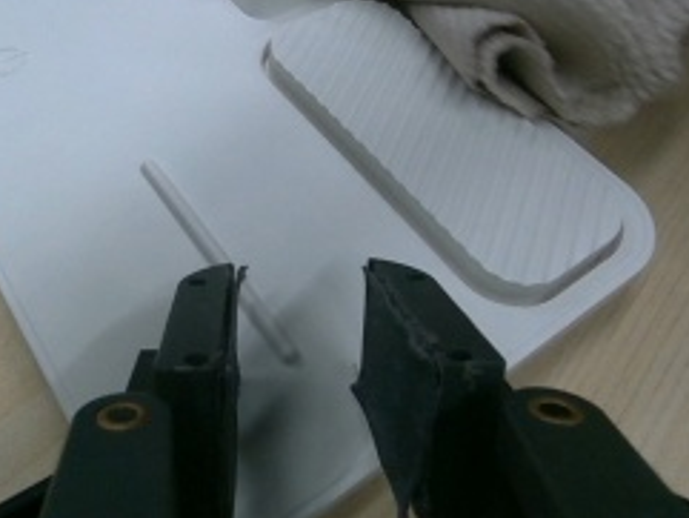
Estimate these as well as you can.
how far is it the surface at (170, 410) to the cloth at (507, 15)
119mm
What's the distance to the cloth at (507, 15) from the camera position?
145mm
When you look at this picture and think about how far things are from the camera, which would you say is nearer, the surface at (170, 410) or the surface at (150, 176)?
The surface at (170, 410)
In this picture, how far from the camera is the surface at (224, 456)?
71mm
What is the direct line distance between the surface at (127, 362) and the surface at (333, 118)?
70mm
